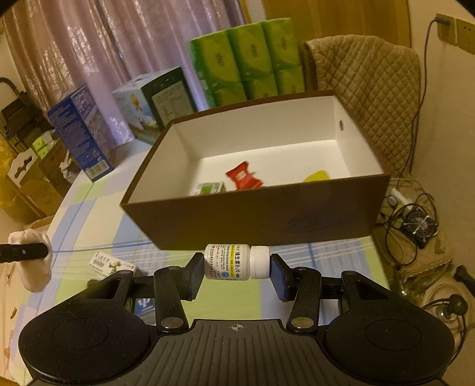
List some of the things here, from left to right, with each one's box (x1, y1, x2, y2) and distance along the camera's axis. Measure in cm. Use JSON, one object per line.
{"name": "blue box", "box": [48, 85, 117, 182], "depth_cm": 46.4}
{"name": "green white carton", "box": [113, 67, 197, 144], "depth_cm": 45.7}
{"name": "brown cardboard box", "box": [121, 91, 390, 250], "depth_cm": 37.5}
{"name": "green white carton", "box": [190, 31, 241, 91], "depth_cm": 39.4}
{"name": "small green white box", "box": [190, 181, 226, 196], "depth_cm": 38.4}
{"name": "green white carton", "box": [205, 82, 247, 107], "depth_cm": 46.6}
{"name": "red candy wrapper", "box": [226, 161, 263, 190], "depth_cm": 38.9}
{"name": "green white carton", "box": [227, 23, 273, 81], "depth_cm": 39.7}
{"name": "green white carton", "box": [243, 73, 278, 99], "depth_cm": 47.5}
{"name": "green white carton", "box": [261, 18, 300, 72], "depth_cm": 41.4}
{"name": "green white carton", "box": [276, 66, 305, 95], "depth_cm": 48.2}
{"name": "yellow object", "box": [303, 170, 330, 182], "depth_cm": 33.1}
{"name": "quilted beige chair", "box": [303, 35, 451, 298], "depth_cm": 50.0}
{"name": "white power strip", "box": [390, 188, 413, 213], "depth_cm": 58.4}
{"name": "black cooling fan", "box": [400, 207, 437, 249], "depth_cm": 53.4}

